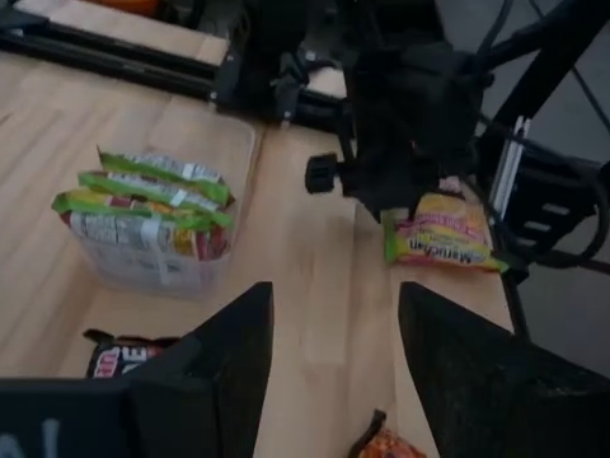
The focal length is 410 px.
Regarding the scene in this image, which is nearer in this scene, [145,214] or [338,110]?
[145,214]

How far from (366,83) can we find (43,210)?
35.0 centimetres

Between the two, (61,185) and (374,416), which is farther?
(61,185)

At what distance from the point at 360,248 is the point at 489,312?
0.171m

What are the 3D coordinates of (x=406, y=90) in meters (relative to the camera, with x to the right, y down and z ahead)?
(0.079, -0.108, 0.324)

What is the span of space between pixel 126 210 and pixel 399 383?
297mm

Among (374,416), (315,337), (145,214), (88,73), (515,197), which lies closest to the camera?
(145,214)

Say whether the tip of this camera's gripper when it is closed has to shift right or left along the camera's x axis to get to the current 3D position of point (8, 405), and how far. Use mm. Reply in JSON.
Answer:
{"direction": "left", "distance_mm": 35}

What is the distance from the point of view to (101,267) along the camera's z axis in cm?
36.5

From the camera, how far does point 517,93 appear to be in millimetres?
558

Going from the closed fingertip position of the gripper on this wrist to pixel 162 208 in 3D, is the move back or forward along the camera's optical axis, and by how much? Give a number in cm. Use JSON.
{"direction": "forward", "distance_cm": 20.4}

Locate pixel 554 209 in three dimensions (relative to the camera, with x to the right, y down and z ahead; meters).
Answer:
(0.415, -0.033, 0.679)

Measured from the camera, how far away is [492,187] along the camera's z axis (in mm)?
597

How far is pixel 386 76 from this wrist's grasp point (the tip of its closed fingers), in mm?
277

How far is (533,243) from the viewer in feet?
2.404

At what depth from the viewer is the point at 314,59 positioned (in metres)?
0.721

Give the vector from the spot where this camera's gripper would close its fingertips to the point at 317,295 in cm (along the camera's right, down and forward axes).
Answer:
(0.3, 5.2, 33.4)

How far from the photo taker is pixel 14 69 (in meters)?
0.553

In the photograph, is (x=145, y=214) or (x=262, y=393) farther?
(x=145, y=214)

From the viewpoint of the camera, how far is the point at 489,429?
65 millimetres

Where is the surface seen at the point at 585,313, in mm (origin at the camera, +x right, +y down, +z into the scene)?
(1186, 358, 1720)

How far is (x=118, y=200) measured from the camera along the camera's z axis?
309 mm

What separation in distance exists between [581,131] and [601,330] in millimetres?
1686

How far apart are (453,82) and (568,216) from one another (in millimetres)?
511

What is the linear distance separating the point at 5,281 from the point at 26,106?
0.848 ft

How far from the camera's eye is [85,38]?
0.606 m

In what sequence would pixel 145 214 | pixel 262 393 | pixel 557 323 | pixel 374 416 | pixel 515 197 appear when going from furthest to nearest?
pixel 557 323, pixel 515 197, pixel 374 416, pixel 145 214, pixel 262 393
